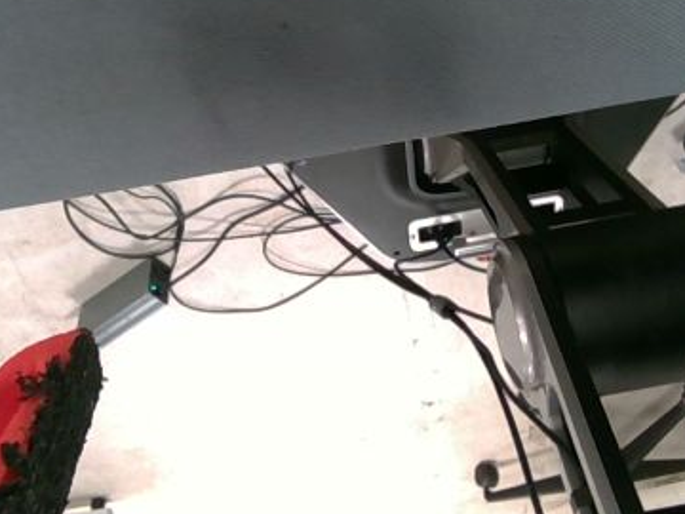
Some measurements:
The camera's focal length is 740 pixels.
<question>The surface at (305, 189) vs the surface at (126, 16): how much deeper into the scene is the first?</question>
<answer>The difference in camera distance, the surface at (305, 189) minus the surface at (126, 16), is 0.769 metres.</answer>
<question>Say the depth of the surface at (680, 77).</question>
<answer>Looking through the camera, the surface at (680, 77) is about 0.205 metres away.</answer>
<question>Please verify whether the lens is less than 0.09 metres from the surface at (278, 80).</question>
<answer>No.</answer>
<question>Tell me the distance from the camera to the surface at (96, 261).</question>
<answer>Along the camera's viewing axis, the surface at (96, 261) is 1.365 metres out.</answer>
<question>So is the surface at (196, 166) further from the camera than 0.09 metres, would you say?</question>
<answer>Yes.</answer>
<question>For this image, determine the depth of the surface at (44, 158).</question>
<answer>The surface at (44, 158) lies at roughly 0.196 metres from the camera.</answer>
